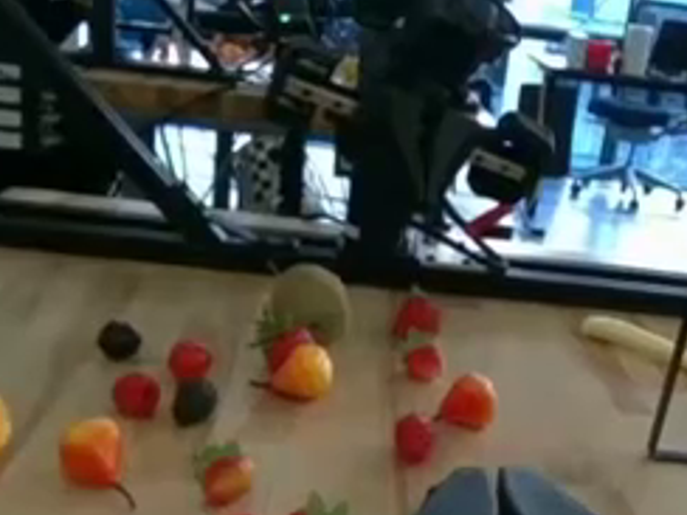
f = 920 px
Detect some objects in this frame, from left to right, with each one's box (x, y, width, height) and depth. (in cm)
blueberry: [96, 321, 48, 39], 55.4 cm
red strawberry: [113, 371, 47, 48], 49.2 cm
red strawberry: [169, 341, 45, 39], 53.0 cm
red strawberry: [194, 442, 59, 65], 42.6 cm
brown kiwi: [267, 265, 85, 81], 61.5 cm
red strawberry: [391, 293, 51, 48], 64.0 cm
red strawberry: [394, 414, 42, 50], 48.5 cm
red strawberry: [403, 332, 42, 51], 59.4 cm
red strawberry: [439, 374, 59, 57], 52.6 cm

